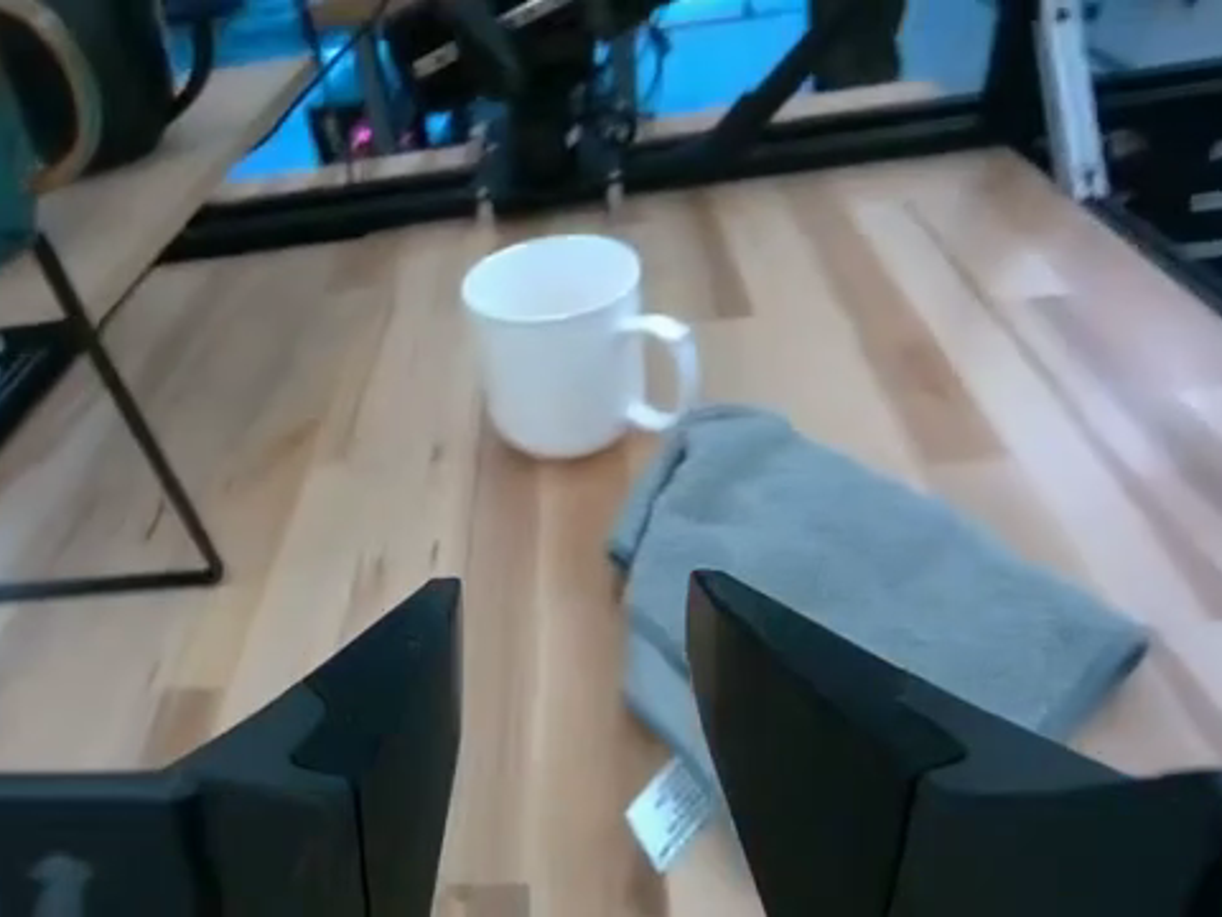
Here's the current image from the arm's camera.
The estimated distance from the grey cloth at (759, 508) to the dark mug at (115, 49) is 39.3 cm.
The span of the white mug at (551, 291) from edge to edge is 9.3 cm.
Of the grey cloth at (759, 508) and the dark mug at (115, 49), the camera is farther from the dark mug.
